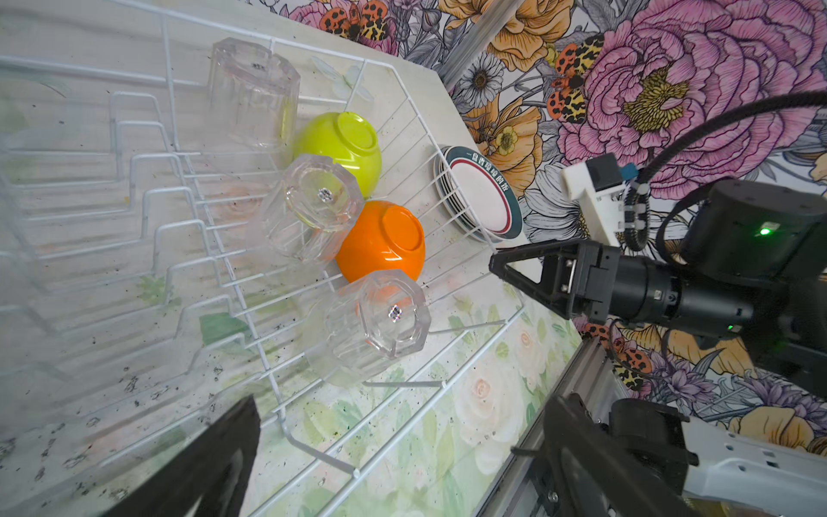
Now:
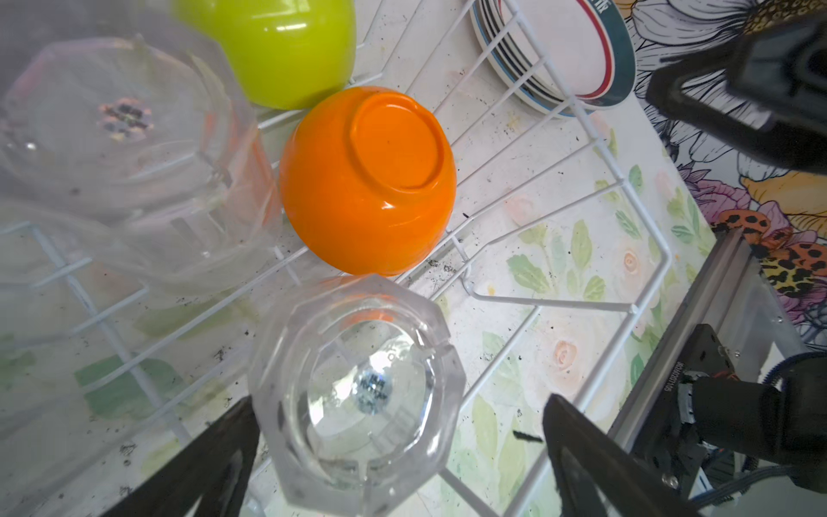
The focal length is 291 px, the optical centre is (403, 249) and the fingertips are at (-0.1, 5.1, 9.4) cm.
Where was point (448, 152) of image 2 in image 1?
[423, 238]
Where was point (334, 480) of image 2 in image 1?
[383, 337]
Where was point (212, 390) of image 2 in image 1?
[270, 349]
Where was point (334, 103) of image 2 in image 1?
[374, 204]
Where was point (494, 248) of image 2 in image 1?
[440, 307]
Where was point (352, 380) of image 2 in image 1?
[389, 308]
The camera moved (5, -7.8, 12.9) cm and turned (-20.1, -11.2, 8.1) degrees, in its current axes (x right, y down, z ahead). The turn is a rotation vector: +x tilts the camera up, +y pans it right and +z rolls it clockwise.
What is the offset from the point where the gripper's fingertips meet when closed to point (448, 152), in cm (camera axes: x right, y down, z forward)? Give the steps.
Same point in image 1: (423, 238)
Lens distortion: small, but non-square pixels can throw off triangulation
Depth by eye ~ 16.8 cm
Right of the camera ~ 2.6 cm
Down from the camera ~ -5.2 cm
From the fingertips = (right, down, depth) - fingertips = (2.6, -5.2, 16.8) - (-0.1, 5.1, 9.4) = (2.7, -10.3, 7.4) cm
Between the fingers? no
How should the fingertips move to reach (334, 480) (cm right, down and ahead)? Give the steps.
Same point in image 1: (383, 337)
Lens distortion: small
Without the rotation = (383, 337) rotated by (20.1, 11.2, -8.1) degrees = (445, 231)
Parallax in y = 231 - 480 = -249 px
Pixels from centre = 231 - 249 = -18 px
Depth = (focal length * move down - pixels from centre * move ahead) / parallax = (291 * (-7.8) - (-18) * 12.9) / (-249) = (-2269.8 - (-232.2)) / (-249) = -2037.6 / (-249) = 8.2 cm
Right of the camera ~ -1.9 cm
Down from the camera ~ 6.1 cm
From the fingertips = (right, down, depth) - fingertips = (-1.9, 6.1, 8.2) - (-0.1, 5.1, 9.4) = (-1.8, 1.0, -1.2) cm
Between the fingers? yes
